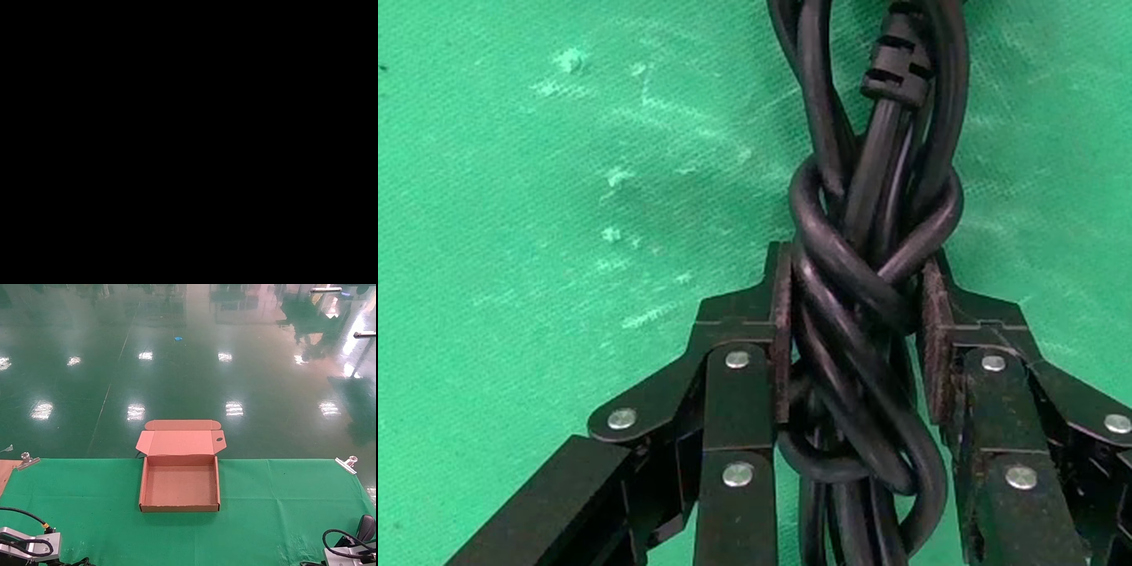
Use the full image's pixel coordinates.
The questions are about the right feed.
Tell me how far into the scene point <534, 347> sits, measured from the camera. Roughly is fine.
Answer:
181 mm.
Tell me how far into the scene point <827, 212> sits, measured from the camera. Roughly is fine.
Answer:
147 mm.
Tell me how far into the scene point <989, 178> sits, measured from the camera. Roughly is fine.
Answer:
170 mm.
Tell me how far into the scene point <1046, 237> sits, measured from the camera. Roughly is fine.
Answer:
173 mm.
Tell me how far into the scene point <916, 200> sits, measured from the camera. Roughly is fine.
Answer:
142 mm.
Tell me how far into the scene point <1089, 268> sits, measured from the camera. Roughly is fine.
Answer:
175 mm.
